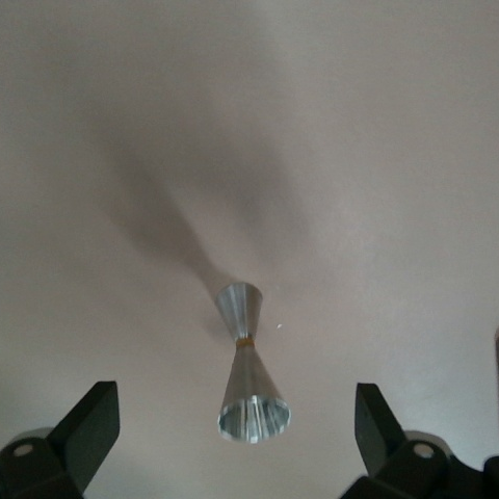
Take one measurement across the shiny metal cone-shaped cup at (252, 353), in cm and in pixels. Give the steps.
Real size ≈ 12.3 cm
Edges: (251, 284), (255, 441)
Apparent size = sqrt((255 - 251)^2 + (441 - 284)^2) = 157 px
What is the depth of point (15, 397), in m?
0.379
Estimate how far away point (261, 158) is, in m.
0.276
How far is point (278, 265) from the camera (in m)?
0.333
